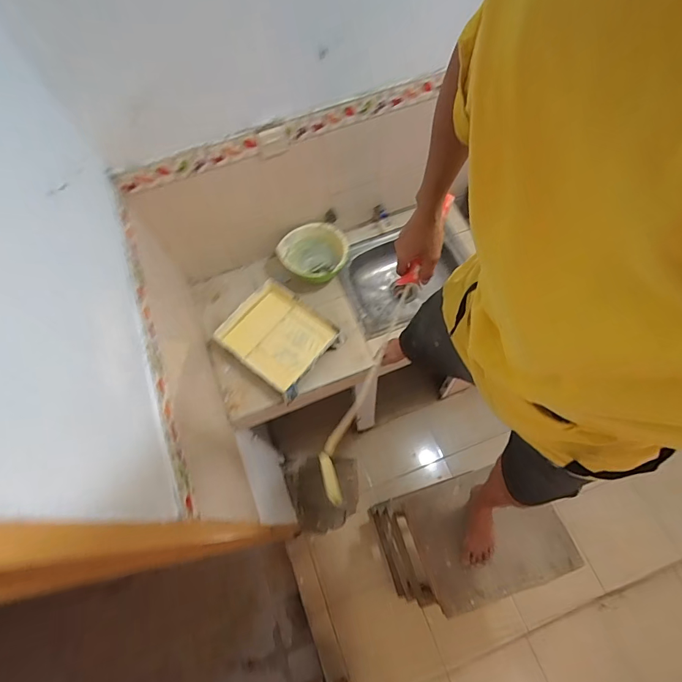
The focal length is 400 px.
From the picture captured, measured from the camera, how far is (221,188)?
1196 mm

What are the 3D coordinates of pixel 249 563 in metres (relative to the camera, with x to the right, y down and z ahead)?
(-0.444, 1.080, 1.963)

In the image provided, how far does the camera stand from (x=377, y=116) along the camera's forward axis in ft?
4.050

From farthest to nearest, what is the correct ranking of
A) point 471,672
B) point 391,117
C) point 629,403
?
1. point 471,672
2. point 391,117
3. point 629,403

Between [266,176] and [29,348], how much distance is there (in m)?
0.781

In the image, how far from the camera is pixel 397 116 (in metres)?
1.273

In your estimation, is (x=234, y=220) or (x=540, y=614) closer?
(x=234, y=220)

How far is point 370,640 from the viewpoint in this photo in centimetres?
179.6

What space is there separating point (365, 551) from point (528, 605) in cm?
78.8

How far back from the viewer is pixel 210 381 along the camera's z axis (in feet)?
4.669

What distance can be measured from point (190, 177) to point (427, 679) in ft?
7.219

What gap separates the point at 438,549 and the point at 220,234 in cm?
117.6

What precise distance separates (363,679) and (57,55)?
7.366ft

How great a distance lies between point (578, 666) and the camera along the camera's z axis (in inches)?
78.29

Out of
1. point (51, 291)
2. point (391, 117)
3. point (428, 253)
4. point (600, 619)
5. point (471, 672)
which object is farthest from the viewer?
point (600, 619)

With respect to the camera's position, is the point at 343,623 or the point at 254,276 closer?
the point at 254,276

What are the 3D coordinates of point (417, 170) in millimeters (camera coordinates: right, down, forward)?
(281, -630, 1494)

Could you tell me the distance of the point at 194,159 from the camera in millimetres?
1069

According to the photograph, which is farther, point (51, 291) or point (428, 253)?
point (51, 291)

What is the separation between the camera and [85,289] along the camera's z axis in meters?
0.812

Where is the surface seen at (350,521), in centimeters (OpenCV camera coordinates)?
(4.4, 84.5, 189.6)

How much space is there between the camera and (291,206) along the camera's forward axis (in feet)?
4.541

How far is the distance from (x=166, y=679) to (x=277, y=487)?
105.4 cm
